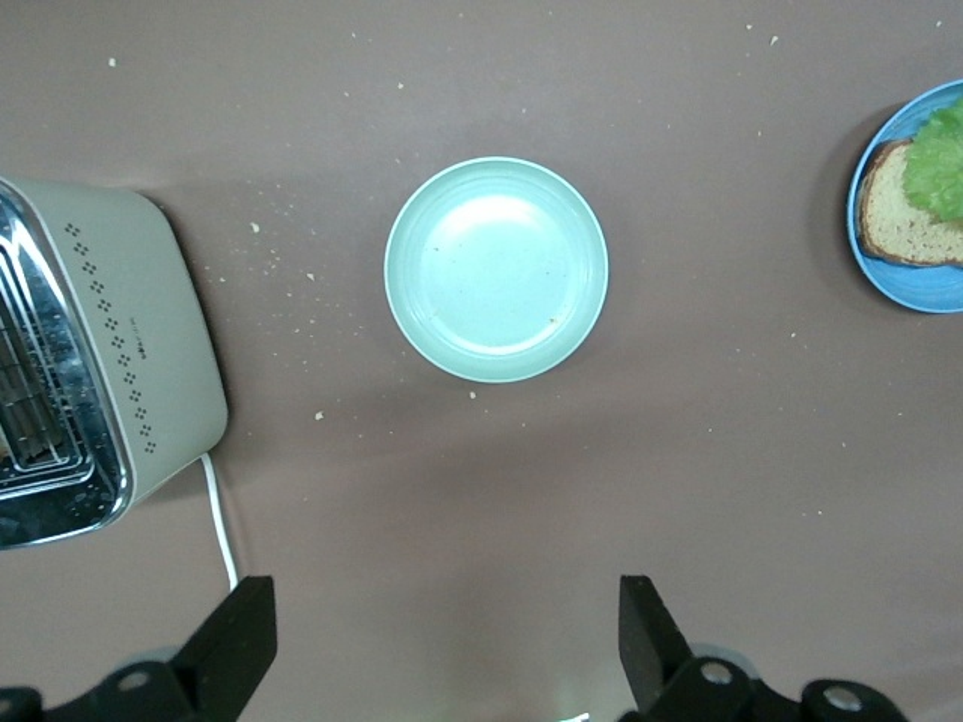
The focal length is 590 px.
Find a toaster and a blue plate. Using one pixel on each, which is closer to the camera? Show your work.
Toaster: at (112, 391), depth ≈ 39.1 cm
Blue plate: at (497, 259), depth ≈ 53.3 cm
Depths: 39.1 < 53.3
Answer: toaster
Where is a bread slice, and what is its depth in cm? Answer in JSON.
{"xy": [897, 232], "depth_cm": 51.0}
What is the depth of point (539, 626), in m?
0.624
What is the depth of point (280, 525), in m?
0.596
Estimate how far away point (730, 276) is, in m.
0.544
